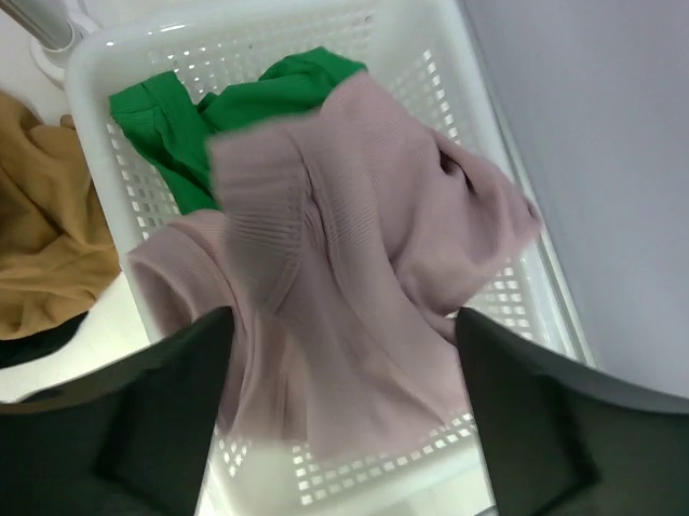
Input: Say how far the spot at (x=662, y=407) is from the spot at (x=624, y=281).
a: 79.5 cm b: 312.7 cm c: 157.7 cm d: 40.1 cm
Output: d
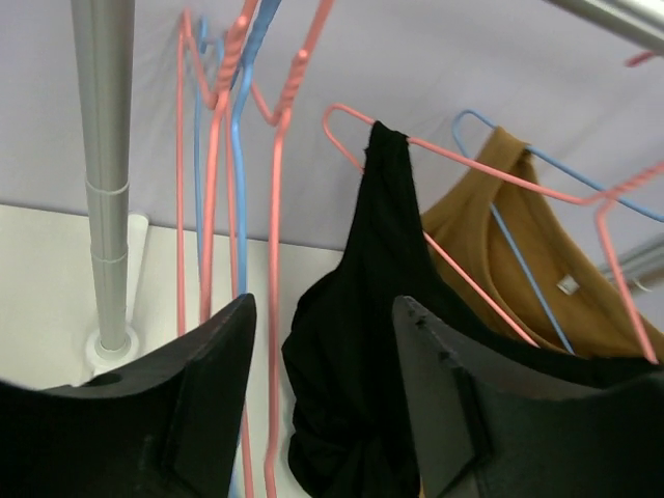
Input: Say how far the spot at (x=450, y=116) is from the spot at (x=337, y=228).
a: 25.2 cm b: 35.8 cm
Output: a
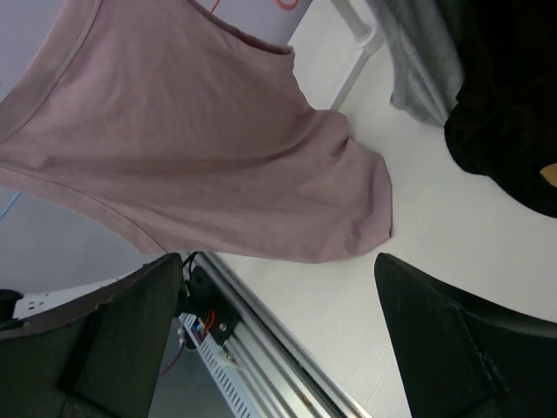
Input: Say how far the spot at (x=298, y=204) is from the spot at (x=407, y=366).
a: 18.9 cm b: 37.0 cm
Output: b
